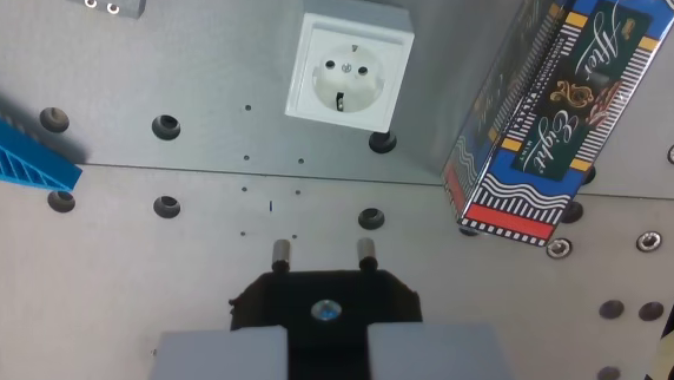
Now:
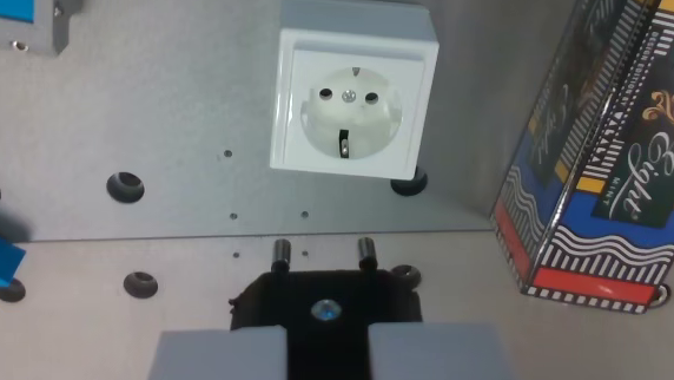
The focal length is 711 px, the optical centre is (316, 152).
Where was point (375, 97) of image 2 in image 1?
[365, 70]
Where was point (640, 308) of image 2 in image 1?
[542, 242]
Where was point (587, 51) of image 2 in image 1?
[518, 50]
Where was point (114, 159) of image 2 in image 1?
[160, 105]
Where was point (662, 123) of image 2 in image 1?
[564, 103]
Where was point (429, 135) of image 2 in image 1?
[401, 106]
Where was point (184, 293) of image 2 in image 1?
[200, 217]
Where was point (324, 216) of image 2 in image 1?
[316, 163]
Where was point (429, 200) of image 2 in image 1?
[397, 157]
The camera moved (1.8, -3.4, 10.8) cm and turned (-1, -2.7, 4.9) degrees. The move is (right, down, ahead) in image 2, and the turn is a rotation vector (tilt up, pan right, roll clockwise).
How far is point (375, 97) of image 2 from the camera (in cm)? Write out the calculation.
Same point in image 1: (365, 70)
Lens distortion: small
Without the rotation = (365, 70) rotated by (1, 2.7, -4.9) degrees = (391, 52)
Disparity in y = 52 - 97 = -45 px
Pixels from centre = 52 - 152 = -100 px
Depth = (focal length × move down - pixels from centre × move ahead) / disparity = (711 × (-3.4) - (-100) × 10.8) / (-45) = (-2417.4 - (-1080)) / (-45) = -1337.4 / (-45) = 29.7 cm
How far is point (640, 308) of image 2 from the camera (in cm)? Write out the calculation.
Same point in image 1: (542, 242)
Lens distortion: small
Without the rotation = (542, 242) rotated by (1, 2.7, -4.9) degrees = (585, 209)
Disparity in y = 209 - 308 = -99 px
Pixels from centre = 209 - 152 = 57 px
Depth = (focal length × move down - pixels from centre × move ahead) / disparity = (711 × (-3.4) - 57 × 10.8) / (-99) = (-2417.4 - 615.6) / (-99) = -3033 / (-99) = 30.6 cm
